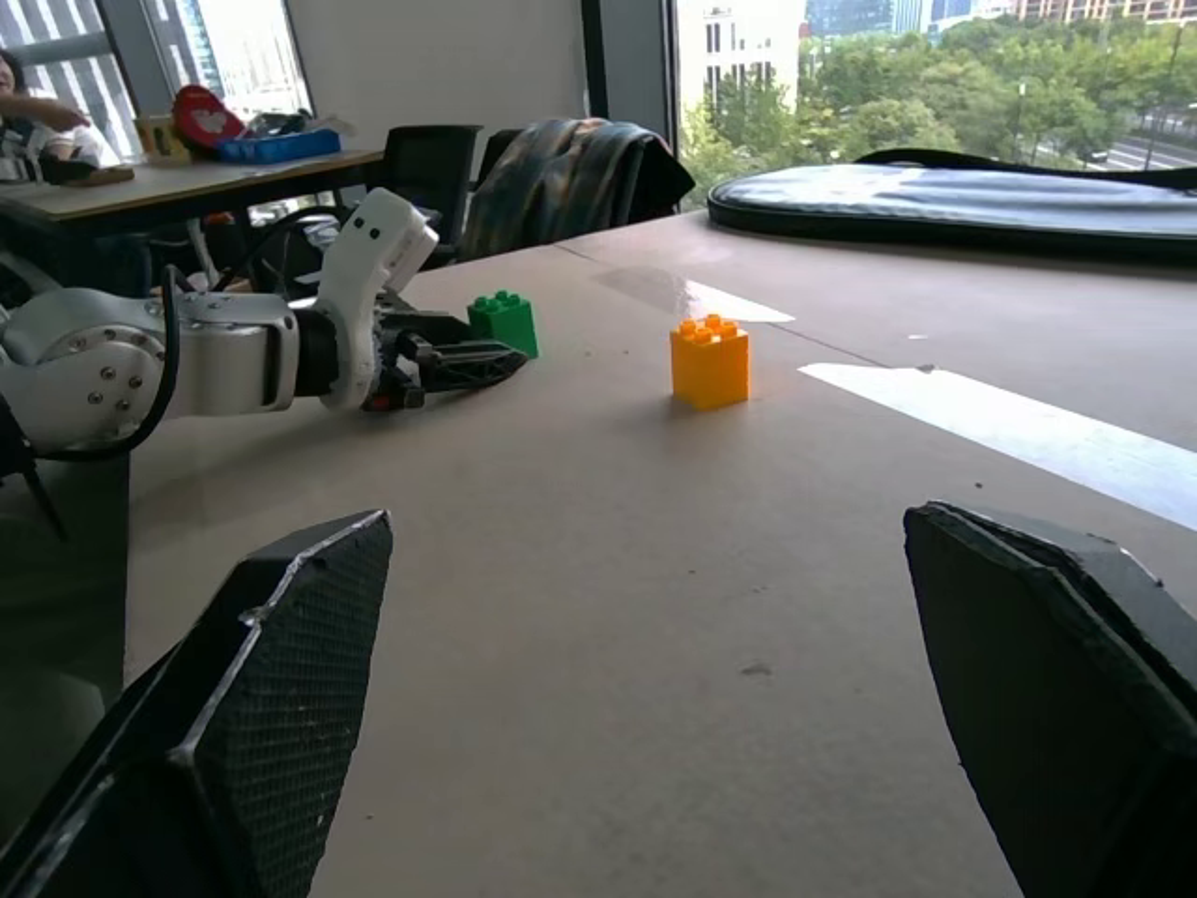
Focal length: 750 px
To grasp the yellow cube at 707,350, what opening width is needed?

Looks like 4.0 cm.

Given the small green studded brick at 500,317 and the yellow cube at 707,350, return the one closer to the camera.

I'd say the yellow cube.

